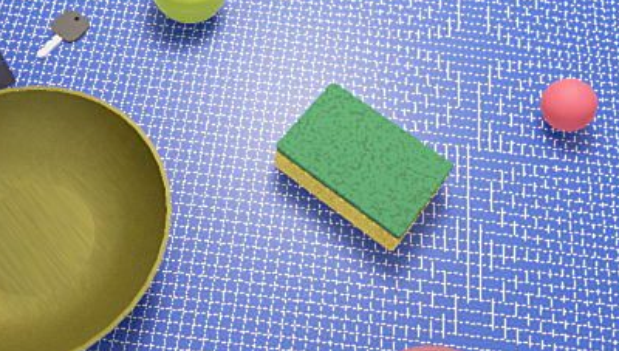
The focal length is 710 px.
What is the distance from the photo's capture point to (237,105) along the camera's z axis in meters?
0.54

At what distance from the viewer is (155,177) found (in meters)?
0.47

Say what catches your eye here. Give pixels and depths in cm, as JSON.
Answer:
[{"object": "sponge", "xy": [361, 164], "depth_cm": 49.3}]

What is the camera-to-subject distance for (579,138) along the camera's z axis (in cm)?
55.3

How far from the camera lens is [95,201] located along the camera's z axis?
497 mm

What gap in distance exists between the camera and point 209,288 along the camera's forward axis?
48.5 centimetres

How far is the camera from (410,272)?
500mm

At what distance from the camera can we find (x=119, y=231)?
487mm

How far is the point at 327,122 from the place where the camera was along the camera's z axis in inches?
19.85
